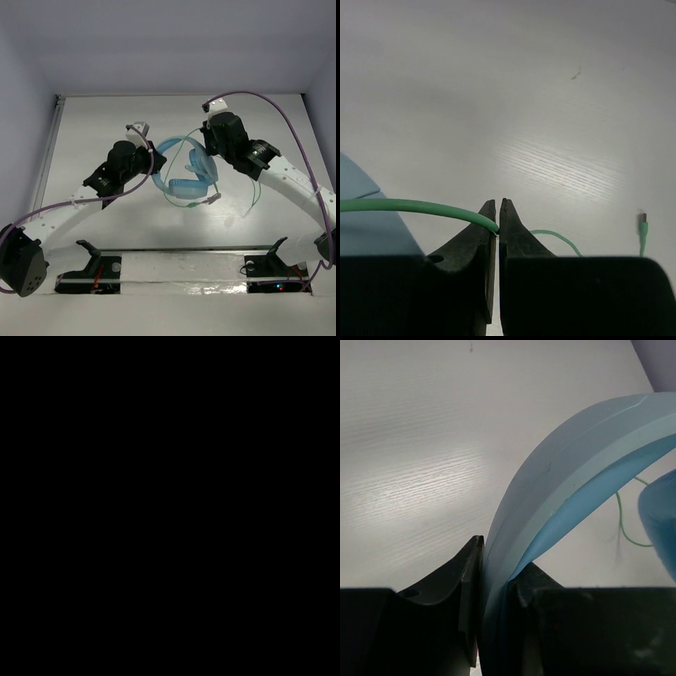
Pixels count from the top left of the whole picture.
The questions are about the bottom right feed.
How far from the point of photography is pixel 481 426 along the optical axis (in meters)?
0.39

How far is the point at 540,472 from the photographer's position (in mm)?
91

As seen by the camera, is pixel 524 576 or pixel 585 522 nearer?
pixel 524 576

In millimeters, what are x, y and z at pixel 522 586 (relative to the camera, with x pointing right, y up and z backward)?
(4, -23, -79)

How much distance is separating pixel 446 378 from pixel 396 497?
7.40 inches

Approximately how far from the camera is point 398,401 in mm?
340

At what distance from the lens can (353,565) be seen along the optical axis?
0.897 ft

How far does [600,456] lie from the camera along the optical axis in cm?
7.9

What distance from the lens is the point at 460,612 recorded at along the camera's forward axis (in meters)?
0.07

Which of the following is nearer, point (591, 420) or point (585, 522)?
point (591, 420)

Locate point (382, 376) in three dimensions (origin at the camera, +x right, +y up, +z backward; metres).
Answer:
(-0.156, 0.163, -0.338)

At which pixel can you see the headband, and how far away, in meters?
[574, 459], 0.083 meters

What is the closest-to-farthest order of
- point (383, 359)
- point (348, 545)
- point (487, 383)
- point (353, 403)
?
point (348, 545)
point (353, 403)
point (383, 359)
point (487, 383)

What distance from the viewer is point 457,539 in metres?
0.33

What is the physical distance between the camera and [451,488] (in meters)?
0.34

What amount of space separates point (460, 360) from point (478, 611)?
0.40m

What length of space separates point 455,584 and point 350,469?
27.2 cm

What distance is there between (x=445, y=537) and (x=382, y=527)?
0.229ft
